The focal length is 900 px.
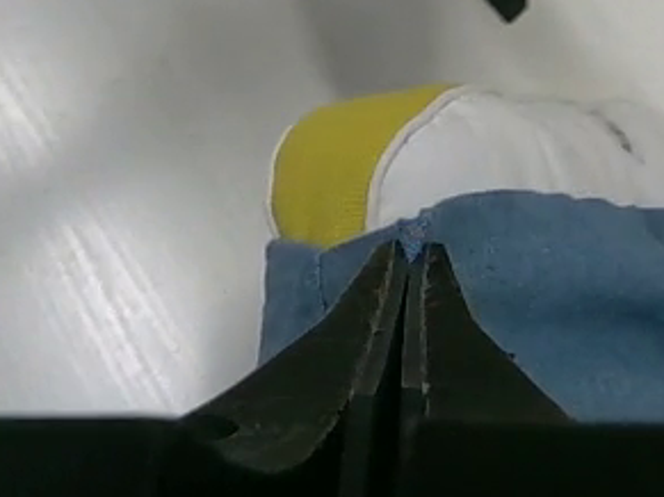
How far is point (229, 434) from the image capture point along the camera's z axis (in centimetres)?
7.6

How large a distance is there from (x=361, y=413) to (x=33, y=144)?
0.43 m

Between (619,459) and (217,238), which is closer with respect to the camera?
(619,459)

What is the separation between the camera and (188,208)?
1.597 ft

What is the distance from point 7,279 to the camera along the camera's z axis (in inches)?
18.28

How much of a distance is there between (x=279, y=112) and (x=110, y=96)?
9.0cm

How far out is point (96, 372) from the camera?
464 mm

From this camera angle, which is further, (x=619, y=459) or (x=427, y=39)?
(x=427, y=39)

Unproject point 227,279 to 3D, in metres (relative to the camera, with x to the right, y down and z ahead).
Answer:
(-0.053, 0.015, 0.483)

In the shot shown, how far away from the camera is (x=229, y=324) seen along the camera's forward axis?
1.572ft

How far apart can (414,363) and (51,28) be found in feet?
1.47

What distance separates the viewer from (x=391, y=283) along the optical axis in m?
0.12

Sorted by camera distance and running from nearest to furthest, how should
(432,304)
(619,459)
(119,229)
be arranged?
(619,459) < (432,304) < (119,229)

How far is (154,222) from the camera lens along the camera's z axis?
48.2 centimetres

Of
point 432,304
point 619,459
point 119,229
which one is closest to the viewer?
point 619,459

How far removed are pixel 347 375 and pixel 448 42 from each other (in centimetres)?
46.9

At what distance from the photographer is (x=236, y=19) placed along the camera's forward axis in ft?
1.68

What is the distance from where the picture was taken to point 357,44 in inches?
20.60

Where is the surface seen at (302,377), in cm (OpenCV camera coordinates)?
(-0.3, 1.3, 9.2)

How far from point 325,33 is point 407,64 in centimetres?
5.2

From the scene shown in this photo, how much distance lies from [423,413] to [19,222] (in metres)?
0.42

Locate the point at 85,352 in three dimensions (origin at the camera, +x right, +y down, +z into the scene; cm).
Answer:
(-11.9, 4.9, 46.4)
